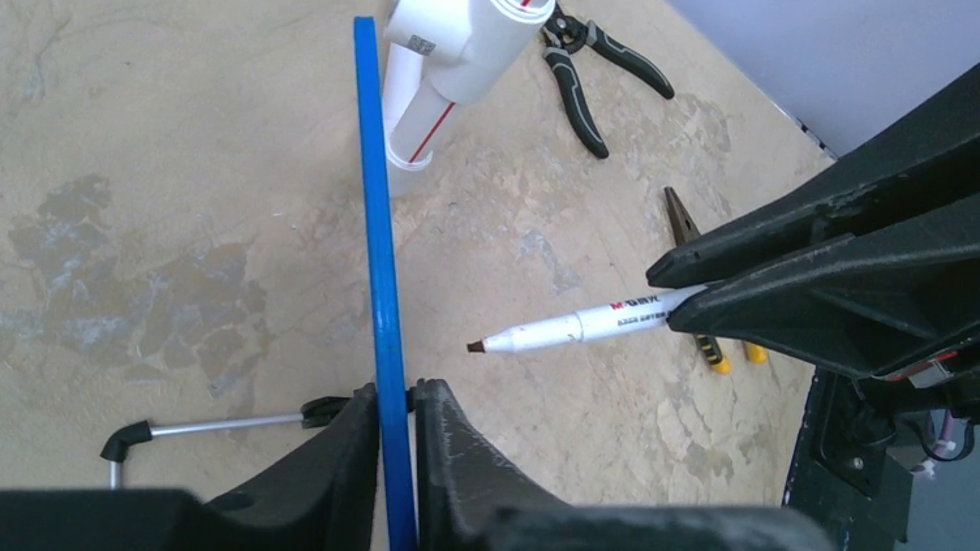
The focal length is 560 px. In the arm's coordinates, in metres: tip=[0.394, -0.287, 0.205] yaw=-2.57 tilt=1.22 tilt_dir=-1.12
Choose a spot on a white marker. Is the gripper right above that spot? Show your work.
White marker: pixel (640, 313)
Spot straight below the gripper: (310, 450)
Offset right in the image ≈ 0.065 m
Offset up in the image ≈ 0.024 m
Image right, in the arm's axes = (cos(yaw), sin(yaw)) = (cos(-2.57), sin(-2.57)) = (-0.841, -0.541)
Image up, in the arm's axes = (-sin(yaw), cos(yaw)) = (0.541, -0.841)
Move = offset right × image right + offset up × image up = 0.065 × (-0.841, -0.541) + 0.024 × (0.541, -0.841) = (-0.042, -0.055) m
Goal = tip + move = (0.394, -0.287) + (-0.042, -0.055) = (0.352, -0.342) m
Length of the move = √((-0.042)² + (-0.055)²) = 0.069 m
Lined up (within 0.02 m)? 0.069 ≥ 0.02, so no
